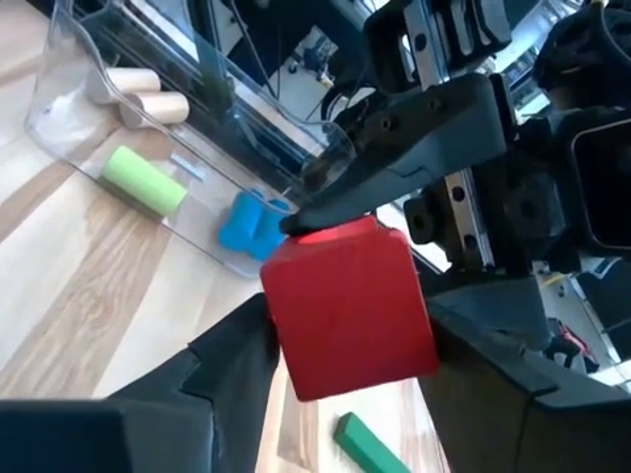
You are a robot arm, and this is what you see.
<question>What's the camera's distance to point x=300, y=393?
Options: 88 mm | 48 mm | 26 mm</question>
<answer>88 mm</answer>
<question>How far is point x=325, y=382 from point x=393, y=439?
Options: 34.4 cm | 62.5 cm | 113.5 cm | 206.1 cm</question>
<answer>34.4 cm</answer>
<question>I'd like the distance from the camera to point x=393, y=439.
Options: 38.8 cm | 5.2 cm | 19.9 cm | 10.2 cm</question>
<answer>38.8 cm</answer>
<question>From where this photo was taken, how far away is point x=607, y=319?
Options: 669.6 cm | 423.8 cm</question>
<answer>423.8 cm</answer>
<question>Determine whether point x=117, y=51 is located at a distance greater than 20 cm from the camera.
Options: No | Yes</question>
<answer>Yes</answer>
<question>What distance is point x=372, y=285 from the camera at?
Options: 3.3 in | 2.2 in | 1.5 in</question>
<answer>3.3 in</answer>
